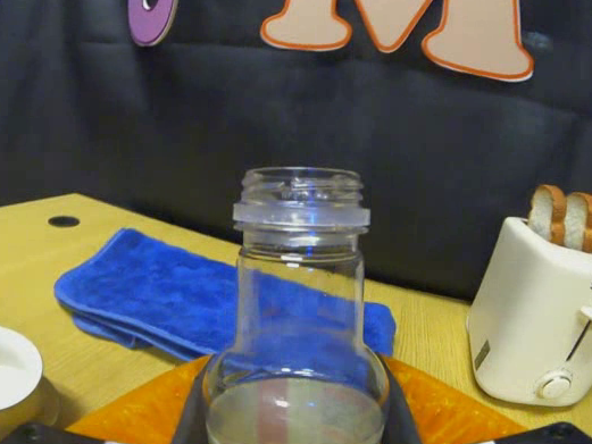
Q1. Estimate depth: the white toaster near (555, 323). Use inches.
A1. Depth: 9.3 in.

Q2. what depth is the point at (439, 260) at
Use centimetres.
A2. It's 47.4 cm away.

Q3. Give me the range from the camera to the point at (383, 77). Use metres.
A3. It's about 0.388 m away.

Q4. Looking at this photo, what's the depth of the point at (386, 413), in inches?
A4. The camera is 3.9 in from the point at (386, 413).

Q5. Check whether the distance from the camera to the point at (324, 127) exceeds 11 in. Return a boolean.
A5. True

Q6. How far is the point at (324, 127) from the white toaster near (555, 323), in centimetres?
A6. Just about 38.2 cm.

